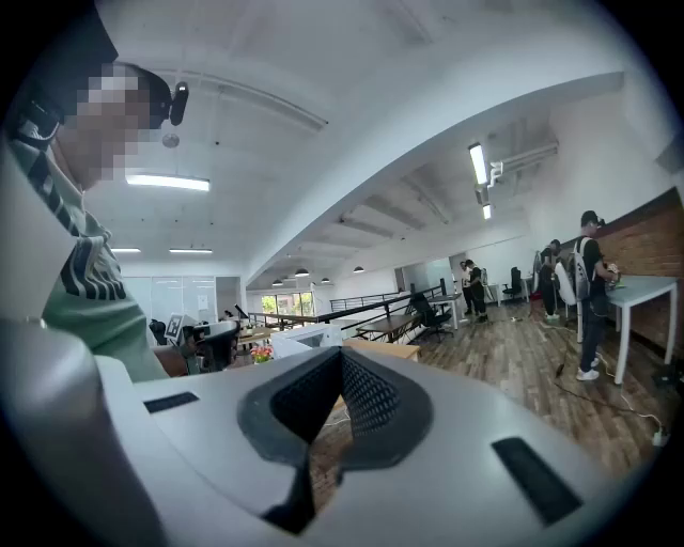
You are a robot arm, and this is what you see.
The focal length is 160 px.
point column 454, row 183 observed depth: 126.6 in.
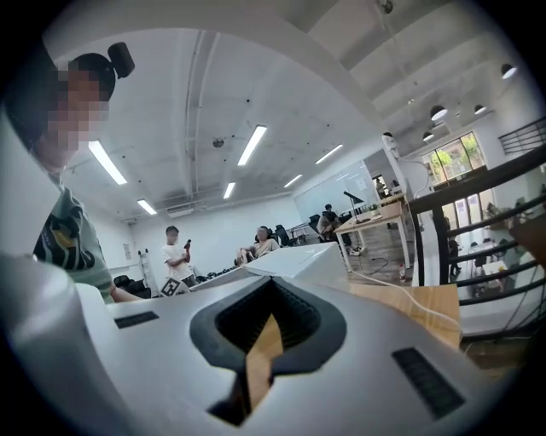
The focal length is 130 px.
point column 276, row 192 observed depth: 255.1 in.
